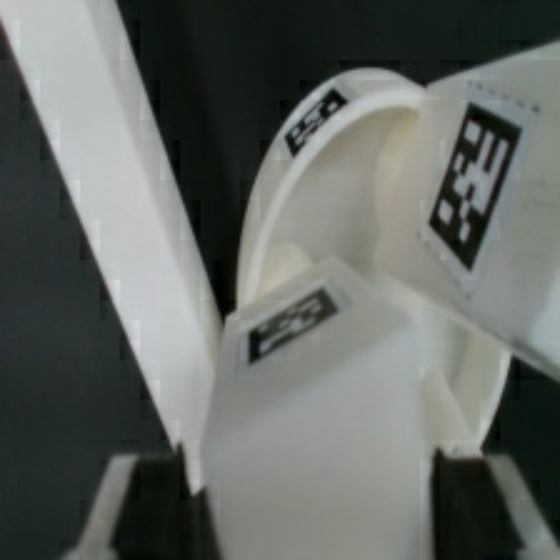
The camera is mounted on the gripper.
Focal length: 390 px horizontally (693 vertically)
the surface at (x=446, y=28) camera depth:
148 millimetres
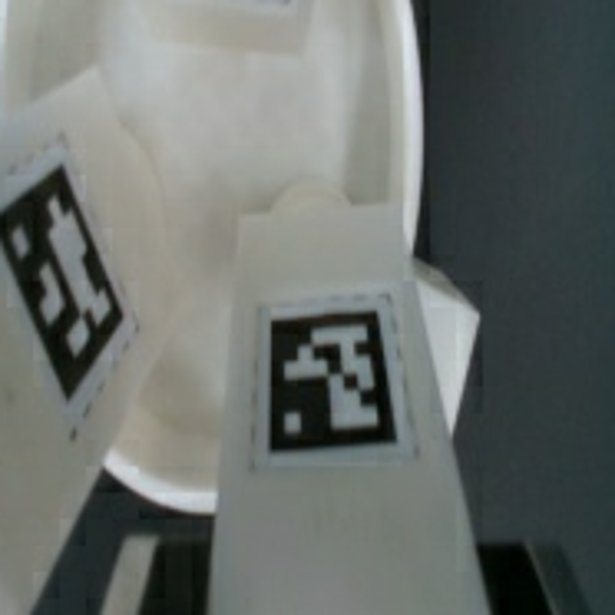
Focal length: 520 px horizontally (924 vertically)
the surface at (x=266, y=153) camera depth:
146 millimetres
